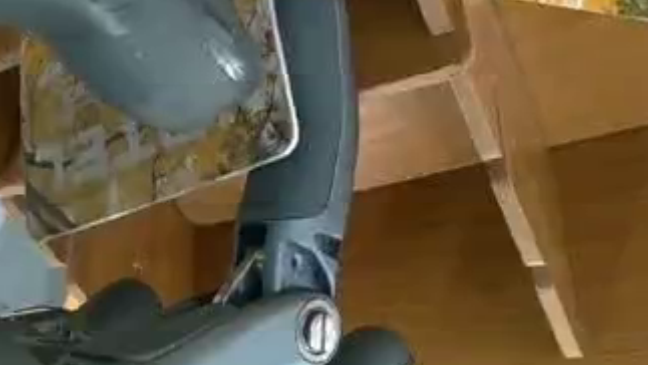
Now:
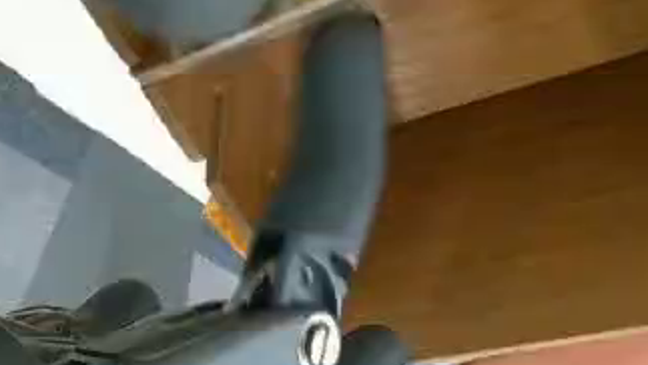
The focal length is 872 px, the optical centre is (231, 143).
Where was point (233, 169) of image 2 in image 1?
[93, 268]
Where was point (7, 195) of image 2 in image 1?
out of view
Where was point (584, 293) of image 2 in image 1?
out of view
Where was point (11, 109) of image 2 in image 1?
out of view
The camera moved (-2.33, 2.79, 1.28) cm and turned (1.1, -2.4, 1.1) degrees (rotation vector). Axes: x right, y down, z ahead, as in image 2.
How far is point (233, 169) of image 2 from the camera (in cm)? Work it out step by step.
Match in image 1: (93, 268)
Lens distortion: small
With the camera's turn undone = (93, 268) rotated by (-1.1, 2.4, -1.1) degrees = (132, 287)
Parallax in y = 287 - 169 = 118 px
Pixels from centre = 287 - 143 = 144 px
Depth = (focal length * move down - pixels from centre * move ahead) / parallax = (872 * 2.79 - 144 * 1.28) / 118 = (2432.88 - 184.32) / 118 = 2248.56 / 118 = 19.1 cm
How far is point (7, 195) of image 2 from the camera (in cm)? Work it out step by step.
Match in image 1: out of view, so can't triangulate
Depth by eye ~ 207.1 cm
